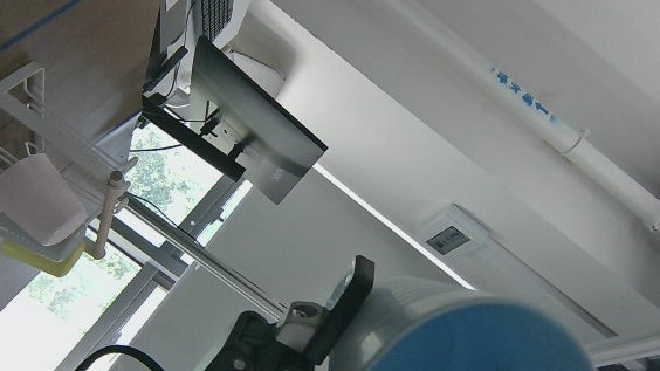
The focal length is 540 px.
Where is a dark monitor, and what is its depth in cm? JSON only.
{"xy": [248, 137], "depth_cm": 119.2}
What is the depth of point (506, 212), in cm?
252.9
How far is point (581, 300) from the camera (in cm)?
270.3
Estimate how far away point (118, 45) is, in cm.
81.2
